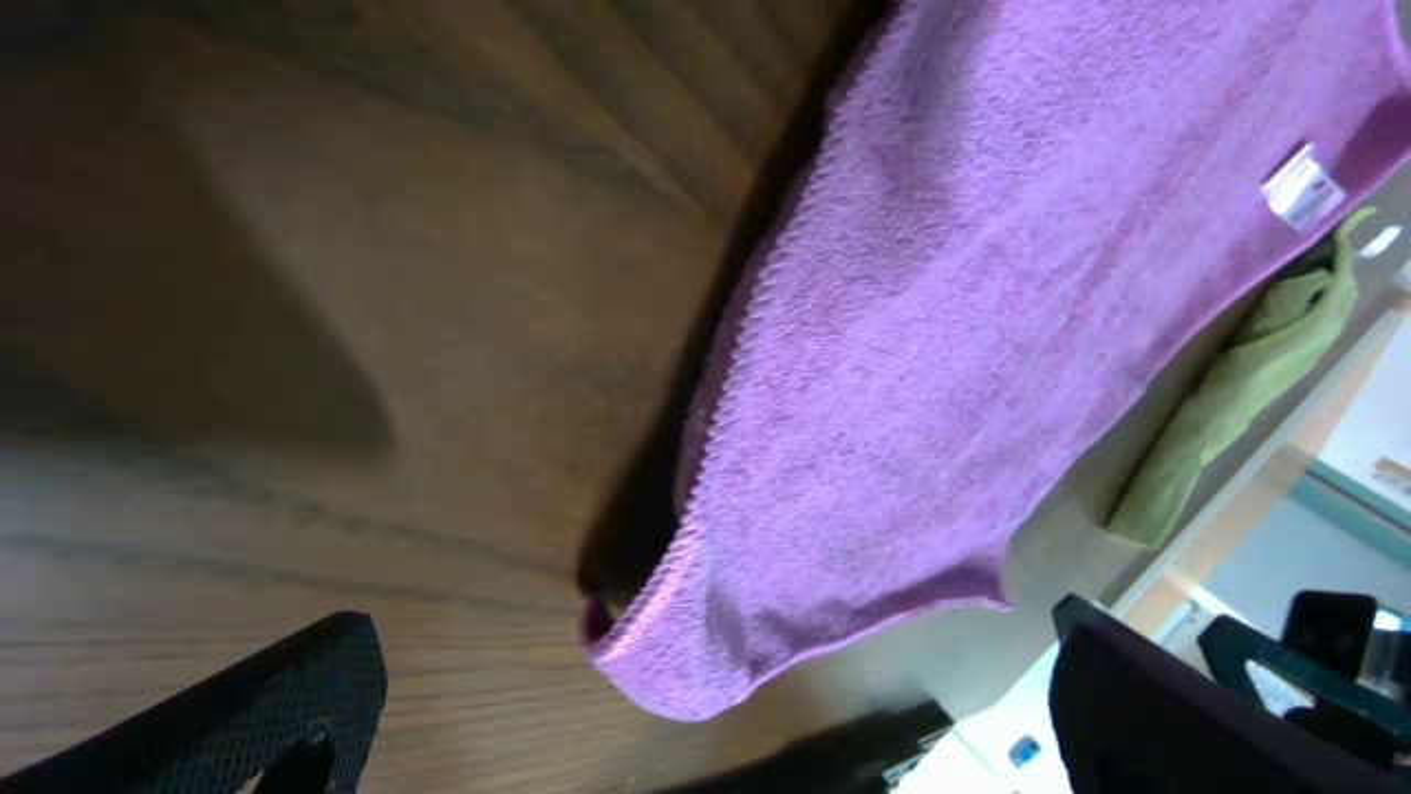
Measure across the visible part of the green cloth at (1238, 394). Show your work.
Actual size ≈ 23.6 cm
Opposite edges: (1126, 537), (1352, 250)
Apparent size = sqrt((1352 - 1126)^2 + (537 - 250)^2) = 365 px
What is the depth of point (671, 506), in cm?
17.2
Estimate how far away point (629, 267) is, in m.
0.12
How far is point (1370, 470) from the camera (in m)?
1.83
